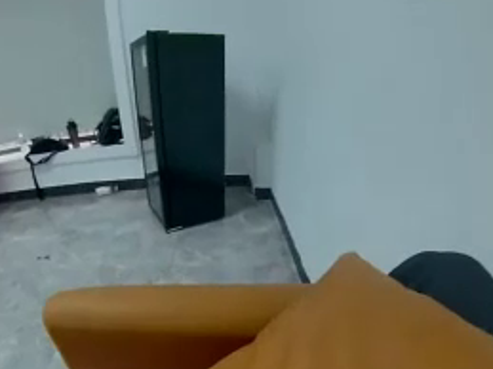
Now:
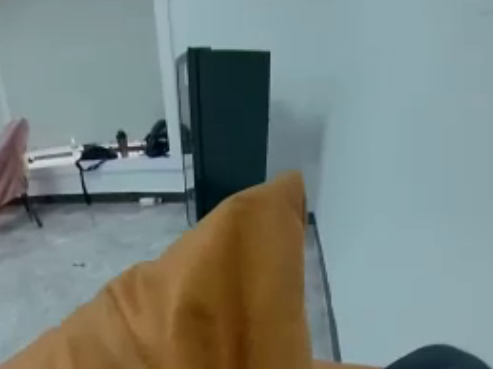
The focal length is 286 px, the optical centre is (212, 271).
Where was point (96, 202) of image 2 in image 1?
[49, 196]
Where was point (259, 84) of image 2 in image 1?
[215, 67]
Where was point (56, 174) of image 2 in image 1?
[4, 170]
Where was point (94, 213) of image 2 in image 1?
[48, 208]
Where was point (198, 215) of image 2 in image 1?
[164, 202]
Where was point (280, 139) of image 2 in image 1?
[233, 121]
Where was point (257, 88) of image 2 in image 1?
[214, 71]
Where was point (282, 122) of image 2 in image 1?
[235, 103]
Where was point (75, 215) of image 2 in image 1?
[28, 212]
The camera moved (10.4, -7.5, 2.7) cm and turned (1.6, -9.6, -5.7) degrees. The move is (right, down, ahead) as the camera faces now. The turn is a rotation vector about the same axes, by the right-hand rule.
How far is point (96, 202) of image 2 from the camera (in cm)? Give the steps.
In image 1: (49, 196)
Lens distortion: too large to triangulate
Depth by eye ≈ 249.2 cm
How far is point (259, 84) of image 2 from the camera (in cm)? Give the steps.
In image 1: (215, 67)
Lens distortion: too large to triangulate
Depth by eye ≈ 121.9 cm
